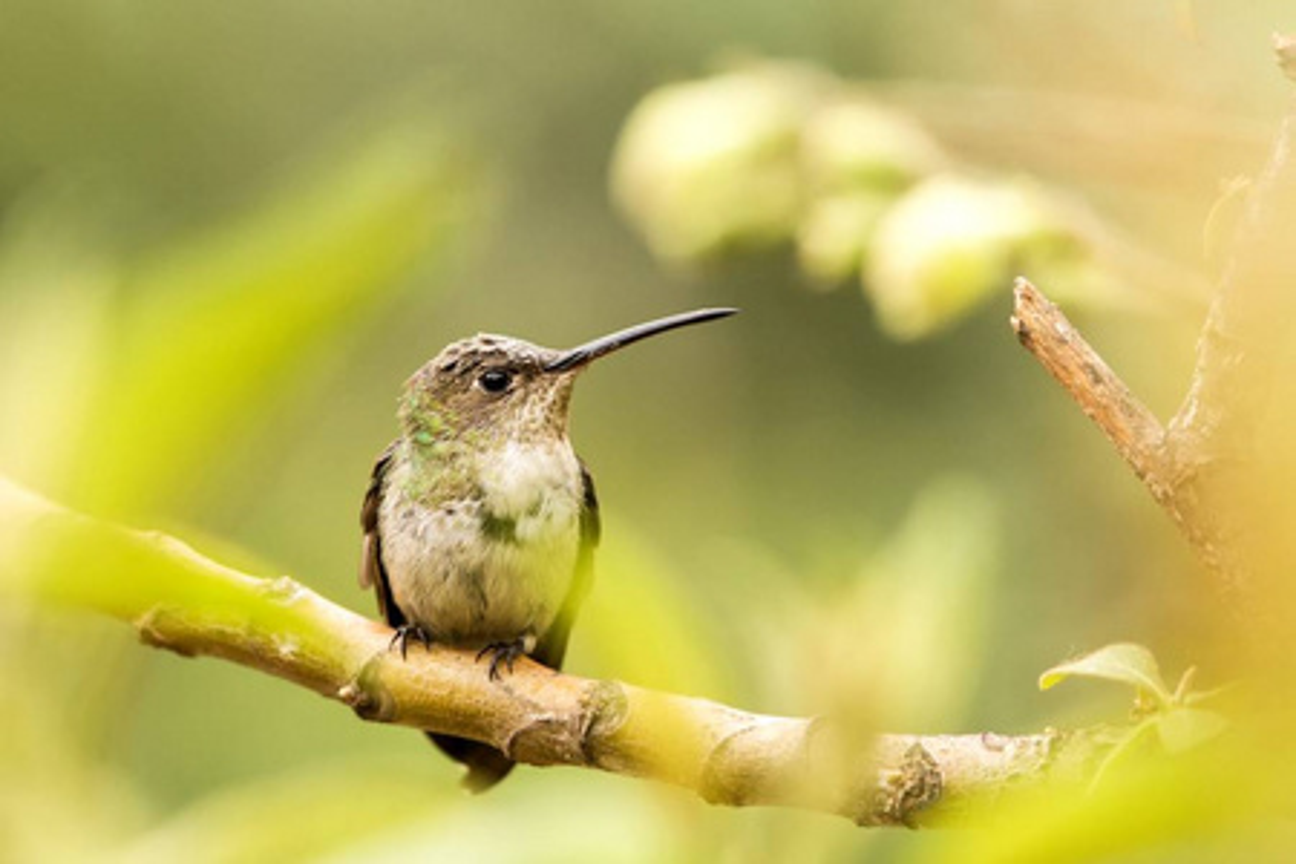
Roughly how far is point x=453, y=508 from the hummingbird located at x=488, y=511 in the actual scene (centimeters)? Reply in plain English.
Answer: I get 0.4cm.
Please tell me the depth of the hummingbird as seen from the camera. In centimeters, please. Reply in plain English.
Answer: About 35.5cm.
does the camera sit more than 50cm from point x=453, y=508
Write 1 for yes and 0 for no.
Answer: 0
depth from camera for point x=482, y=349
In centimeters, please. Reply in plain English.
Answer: Maybe 37.8cm.
